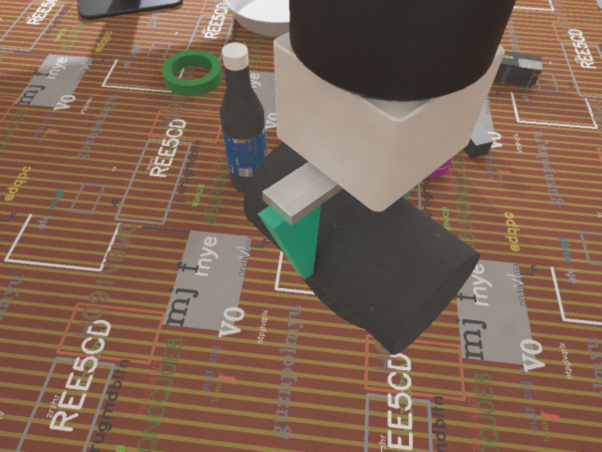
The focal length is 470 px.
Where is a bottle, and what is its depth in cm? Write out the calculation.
Pixel: (241, 119)
Edges: (221, 121), (263, 114)
Apparent size = sqrt((263 - 221)^2 + (121 - 114)^2) = 43 px
Real size: about 5.6 cm
Depth = focal length * real size / apparent size = 470 * 5.6 / 43 = 61.2 cm
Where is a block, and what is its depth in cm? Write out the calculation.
Pixel: (479, 142)
Edges: (472, 157), (485, 130)
Apparent size = sqrt((485 - 472)^2 + (157 - 130)^2) = 30 px
Real size: about 4.8 cm
Depth = focal length * real size / apparent size = 470 * 4.8 / 30 = 75.2 cm
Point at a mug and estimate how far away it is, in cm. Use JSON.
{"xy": [373, 258], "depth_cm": 21.3}
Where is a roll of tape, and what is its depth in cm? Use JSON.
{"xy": [188, 61], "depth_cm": 89.6}
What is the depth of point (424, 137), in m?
0.157
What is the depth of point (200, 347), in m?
0.581
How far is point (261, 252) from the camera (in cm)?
66.1
